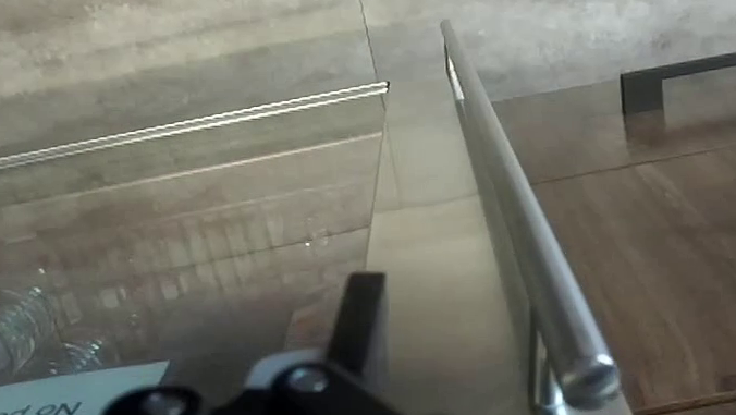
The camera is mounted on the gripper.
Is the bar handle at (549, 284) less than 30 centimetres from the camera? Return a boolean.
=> True
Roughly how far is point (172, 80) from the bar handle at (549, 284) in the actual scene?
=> 79.6 centimetres
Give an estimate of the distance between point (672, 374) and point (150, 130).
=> 57.5 centimetres
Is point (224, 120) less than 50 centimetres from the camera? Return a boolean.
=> False
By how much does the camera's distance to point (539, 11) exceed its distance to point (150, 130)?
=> 11.9 centimetres
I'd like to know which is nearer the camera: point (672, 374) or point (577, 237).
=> Point (672, 374)
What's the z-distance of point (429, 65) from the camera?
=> 91.0 centimetres
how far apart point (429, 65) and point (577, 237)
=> 48.9 centimetres
